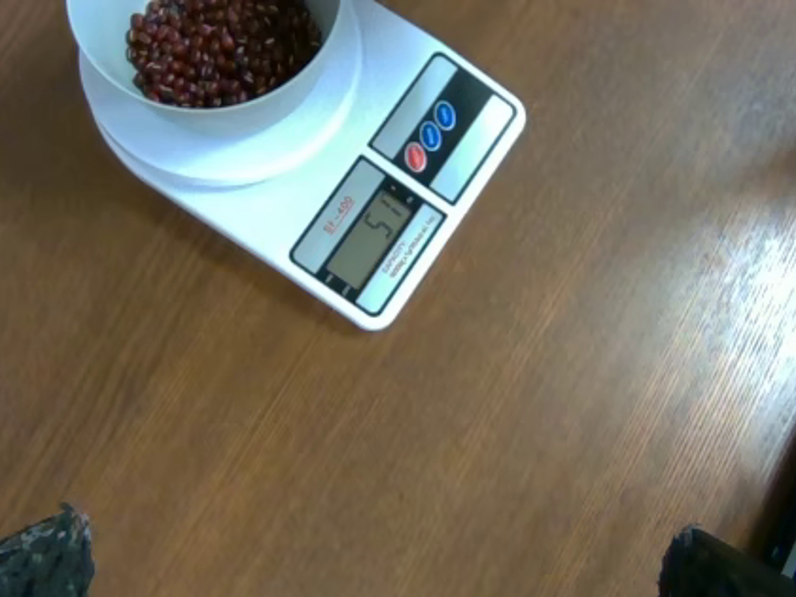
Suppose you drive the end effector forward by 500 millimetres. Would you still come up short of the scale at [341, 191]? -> no
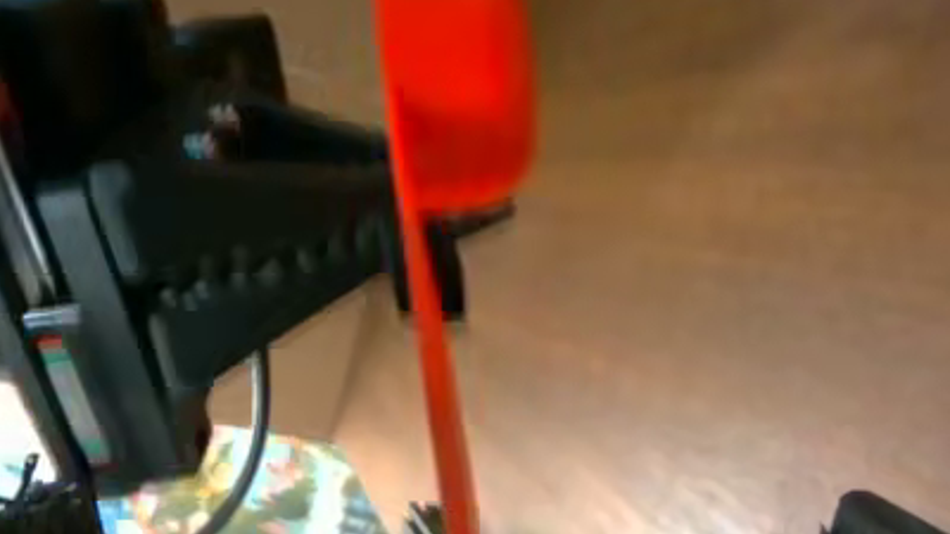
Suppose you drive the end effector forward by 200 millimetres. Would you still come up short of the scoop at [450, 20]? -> no
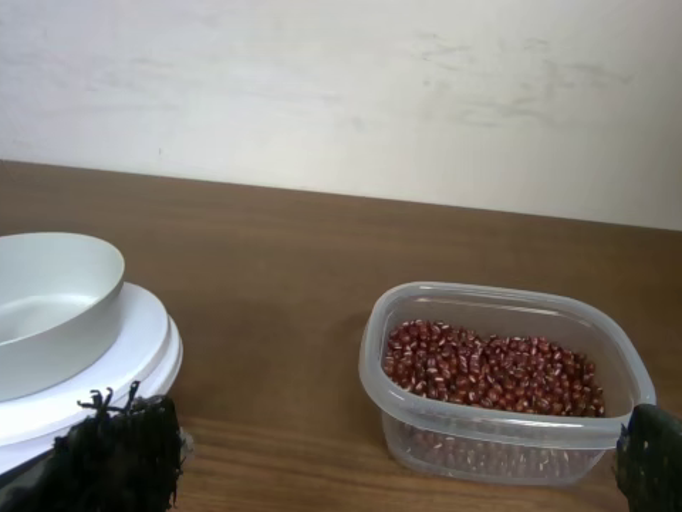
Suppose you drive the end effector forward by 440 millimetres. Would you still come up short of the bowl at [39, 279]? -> no
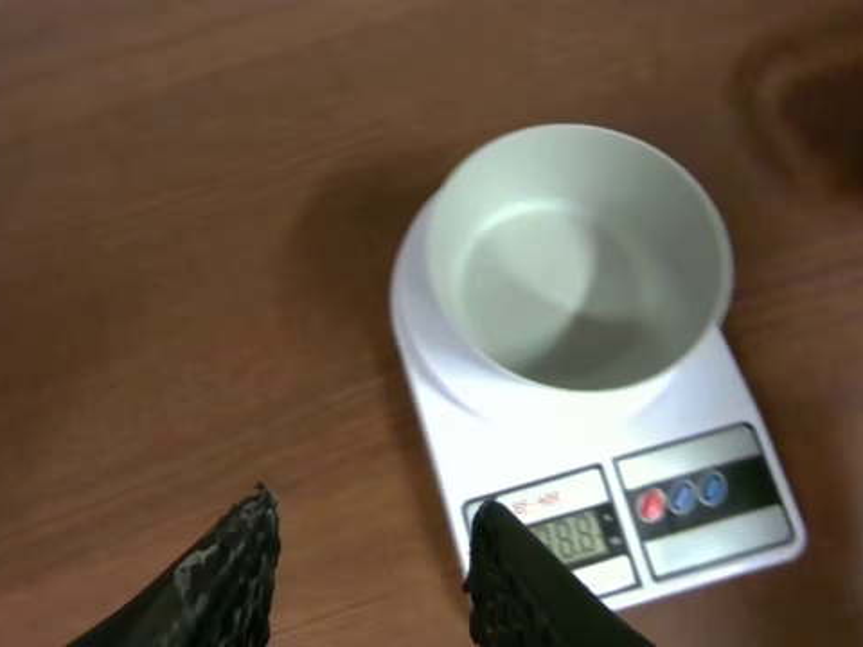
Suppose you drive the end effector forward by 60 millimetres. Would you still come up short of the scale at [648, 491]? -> yes
